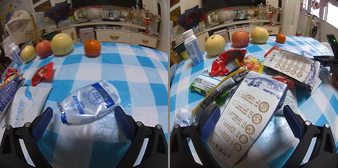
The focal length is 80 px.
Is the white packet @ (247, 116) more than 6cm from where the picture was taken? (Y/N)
Y
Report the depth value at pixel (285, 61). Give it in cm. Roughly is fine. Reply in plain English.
I'd estimate 16cm.
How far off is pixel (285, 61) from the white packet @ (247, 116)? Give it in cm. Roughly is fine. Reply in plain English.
Approximately 14cm.
